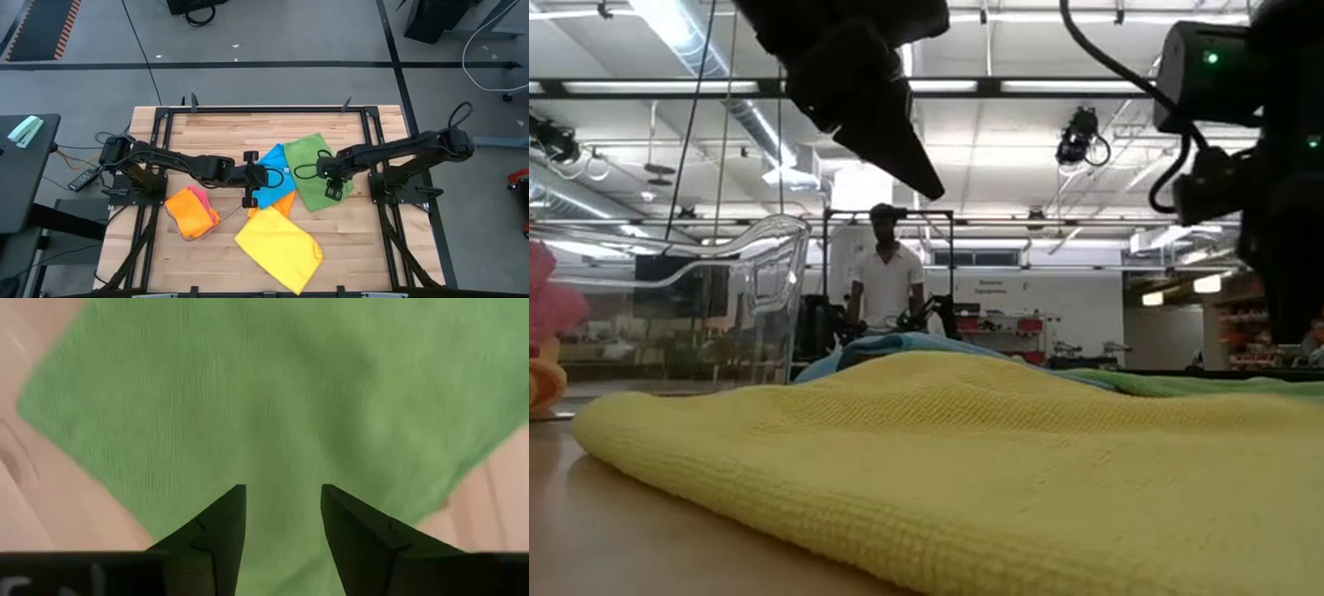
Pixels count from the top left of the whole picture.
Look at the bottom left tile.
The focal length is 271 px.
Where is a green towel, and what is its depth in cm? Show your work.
Pixel: (273, 396)
Edge pixels: (61, 447), (492, 447)
Size in the image = 492 − 61 = 431 px
True size ≈ 24.0 cm
Depth = focal length × true size / size in the image = 271 × 24.0 / 431 = 15.1 cm
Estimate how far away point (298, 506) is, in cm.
14.7
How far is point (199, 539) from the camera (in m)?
0.063
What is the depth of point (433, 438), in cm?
14.4
